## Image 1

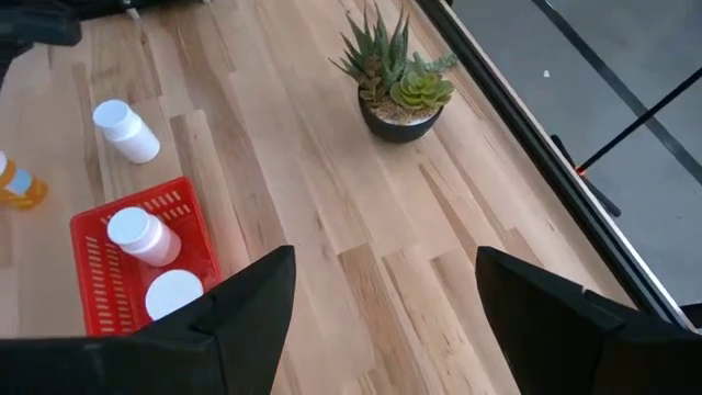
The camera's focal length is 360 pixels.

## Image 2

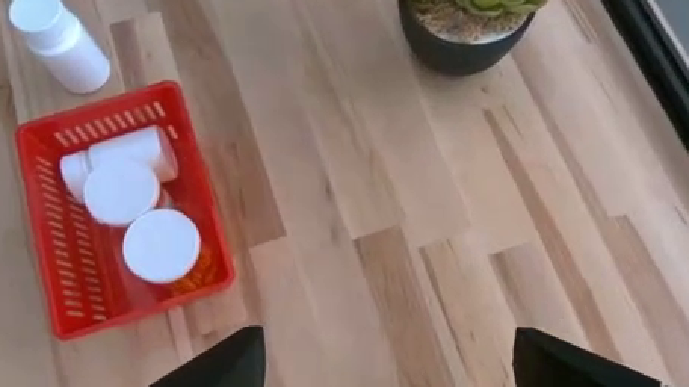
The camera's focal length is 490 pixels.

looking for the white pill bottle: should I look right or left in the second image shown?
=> left
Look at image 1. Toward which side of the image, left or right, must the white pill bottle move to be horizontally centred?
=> right
